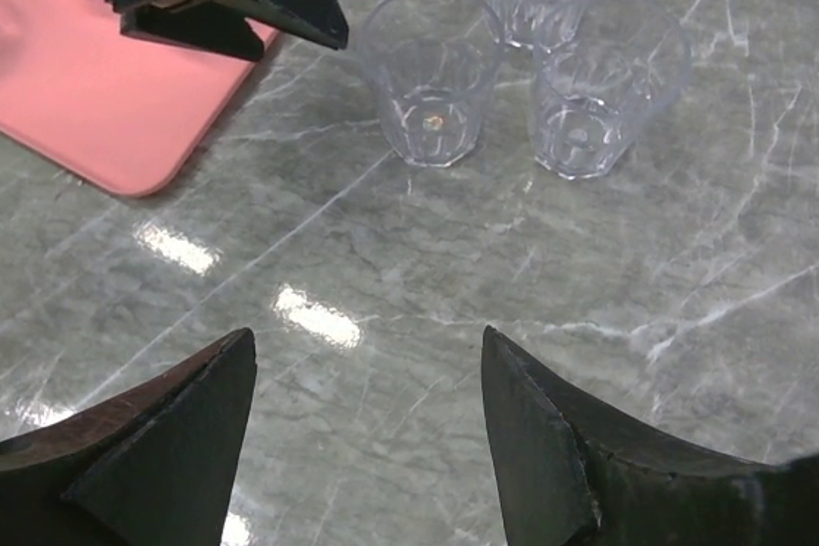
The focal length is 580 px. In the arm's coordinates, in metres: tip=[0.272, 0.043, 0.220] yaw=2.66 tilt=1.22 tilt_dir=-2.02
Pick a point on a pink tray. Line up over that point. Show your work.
Pink tray: at (118, 107)
Where the gripper would land: (415, 421)
Gap right in the picture ≈ -0.223 m
Gap up in the picture ≈ 0.234 m
Picture right, in the arm's axes = (cos(yaw), sin(yaw)) = (cos(2.66), sin(2.66)) = (-0.886, 0.463)
Picture up, in the arm's axes = (-sin(yaw), cos(yaw)) = (-0.463, -0.886)
Move = gap right × picture right + gap up × picture up = -0.223 × (-0.886, 0.463) + 0.234 × (-0.463, -0.886) = (0.089, -0.311) m
New position = tip + move = (0.272, 0.043) + (0.089, -0.311) = (0.361, -0.268) m
Distance to move = √(0.089² + (-0.311)²) = 0.323 m
Lined up already (within 0.02 m)? 0.323 ≥ 0.02, so no
